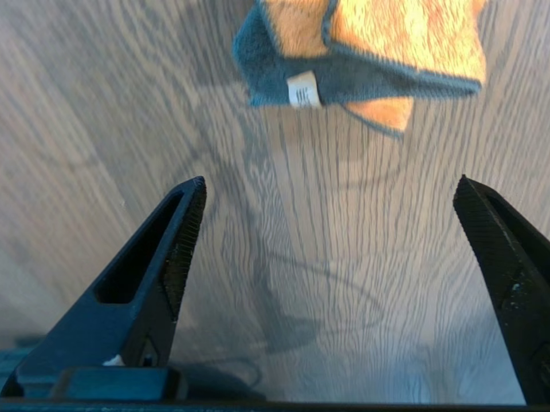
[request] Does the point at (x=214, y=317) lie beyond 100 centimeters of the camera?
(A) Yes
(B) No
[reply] B
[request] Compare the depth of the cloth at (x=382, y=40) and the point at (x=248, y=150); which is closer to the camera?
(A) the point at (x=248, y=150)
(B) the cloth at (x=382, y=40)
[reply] B
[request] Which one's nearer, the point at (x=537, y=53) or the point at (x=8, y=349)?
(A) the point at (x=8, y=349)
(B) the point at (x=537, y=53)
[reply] B
